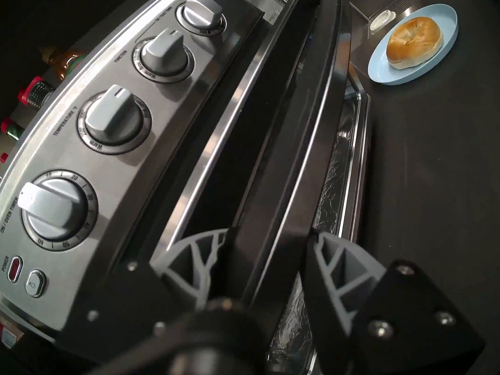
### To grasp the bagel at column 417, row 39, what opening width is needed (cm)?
roughly 9.5cm

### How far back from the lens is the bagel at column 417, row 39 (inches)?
roughly 12.3in

